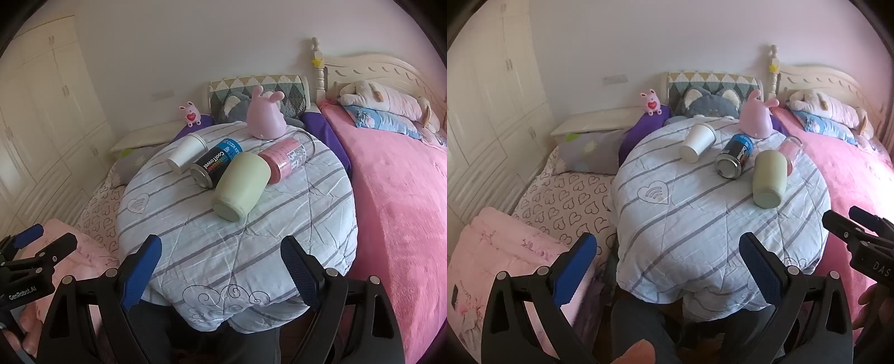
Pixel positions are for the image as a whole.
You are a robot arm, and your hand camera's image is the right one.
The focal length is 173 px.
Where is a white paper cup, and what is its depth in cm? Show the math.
Location: (697, 143)
Endpoints: (687, 134), (705, 150)
Apparent size = √((705 − 687)² + (150 − 134)²) = 24 px
True size ≈ 5.6 cm
Distance = focal length × true size / apparent size = 173 × 5.6 / 24 = 40.4 cm
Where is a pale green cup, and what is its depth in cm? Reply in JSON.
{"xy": [769, 179], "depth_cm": 26.6}
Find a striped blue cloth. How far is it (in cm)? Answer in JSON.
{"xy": [698, 224], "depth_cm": 28.1}
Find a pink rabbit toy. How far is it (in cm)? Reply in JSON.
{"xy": [757, 119], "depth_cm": 43.1}
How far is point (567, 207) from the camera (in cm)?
88.8
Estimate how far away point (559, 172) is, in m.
1.11
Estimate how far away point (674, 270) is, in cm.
25.2
